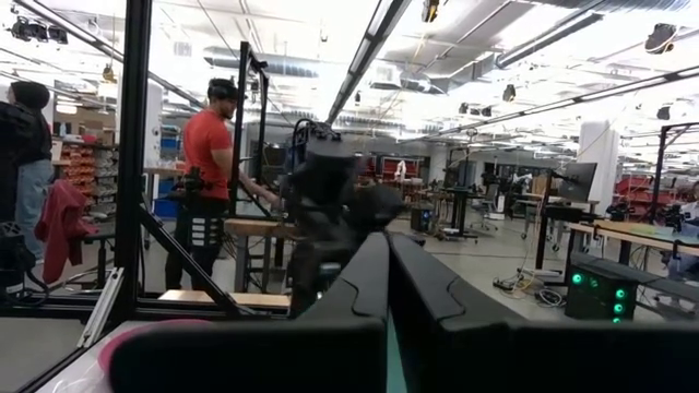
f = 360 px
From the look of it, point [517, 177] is 558cm from the camera.
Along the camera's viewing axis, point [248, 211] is 242cm out.
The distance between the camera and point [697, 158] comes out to 412cm.
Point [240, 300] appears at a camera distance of 84cm.
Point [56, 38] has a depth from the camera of 474cm.
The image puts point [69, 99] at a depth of 498cm.
